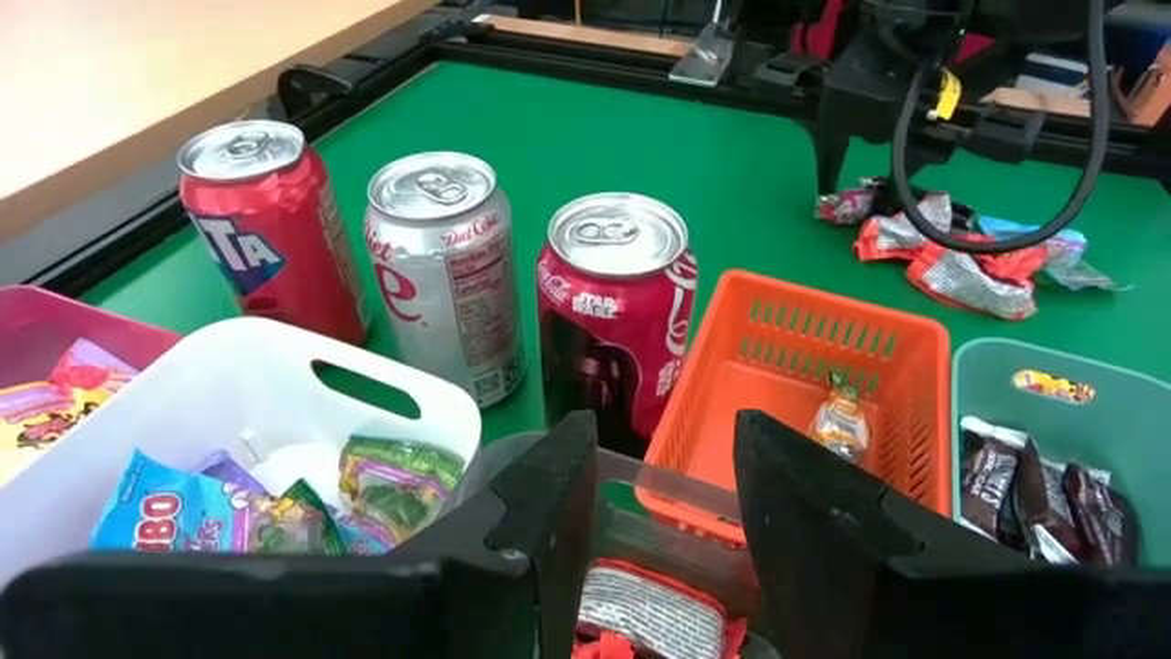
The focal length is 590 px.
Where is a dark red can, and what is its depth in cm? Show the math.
Location: (615, 262)
Edge pixels: (537, 306), (686, 336)
Size in pixels = sqrt((686 - 537)**2 + (336 - 306)**2) = 152 px
Actual size ~ 6.1 cm
Depth = focal length * actual size / size in pixels = 590 * 6.1 / 152 = 23.7 cm
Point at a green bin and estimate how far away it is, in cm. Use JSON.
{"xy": [1107, 432], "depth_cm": 28.1}
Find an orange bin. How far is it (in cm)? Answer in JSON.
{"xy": [782, 330], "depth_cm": 32.4}
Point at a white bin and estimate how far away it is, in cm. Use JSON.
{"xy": [233, 383], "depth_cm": 26.0}
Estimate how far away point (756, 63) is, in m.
0.569
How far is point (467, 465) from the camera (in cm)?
20.0
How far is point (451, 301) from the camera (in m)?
0.257
